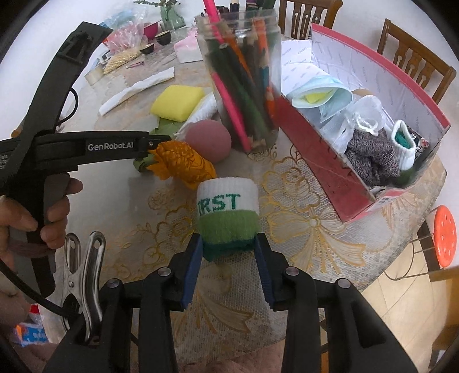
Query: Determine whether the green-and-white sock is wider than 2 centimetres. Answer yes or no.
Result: yes
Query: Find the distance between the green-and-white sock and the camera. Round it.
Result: 12 centimetres
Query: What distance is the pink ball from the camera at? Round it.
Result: 14 centimetres
